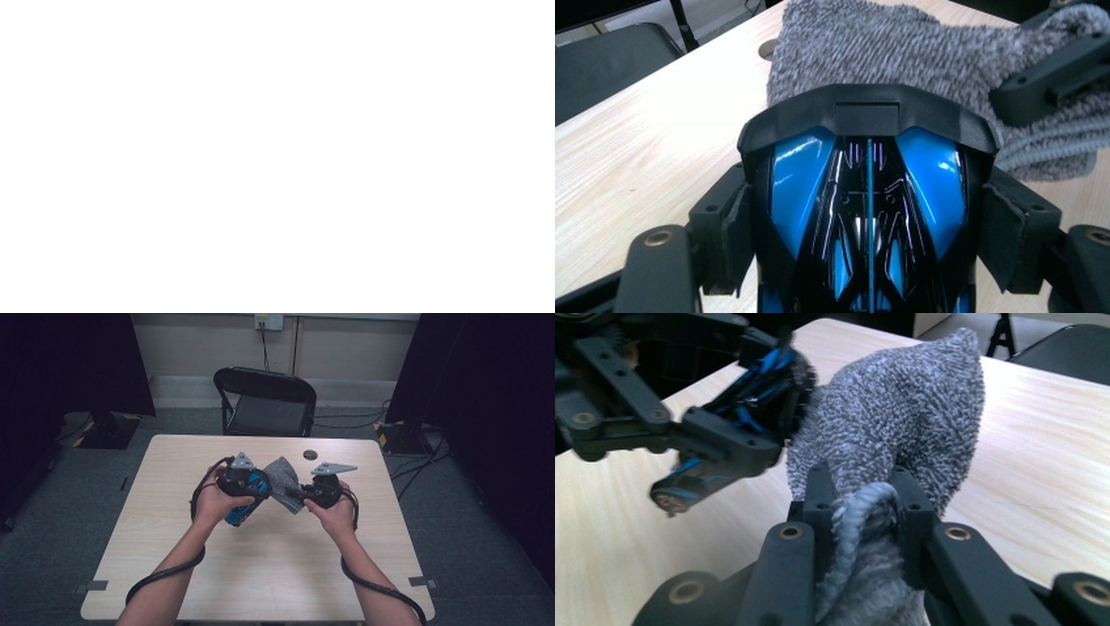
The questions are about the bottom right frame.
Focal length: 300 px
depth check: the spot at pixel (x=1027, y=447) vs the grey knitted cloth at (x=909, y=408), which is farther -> the spot at pixel (x=1027, y=447)
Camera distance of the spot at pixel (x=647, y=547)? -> 277 mm
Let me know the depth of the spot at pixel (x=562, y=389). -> 101 mm
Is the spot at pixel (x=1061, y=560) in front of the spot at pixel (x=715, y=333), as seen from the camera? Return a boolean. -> false
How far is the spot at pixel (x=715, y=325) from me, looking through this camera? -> 157 mm
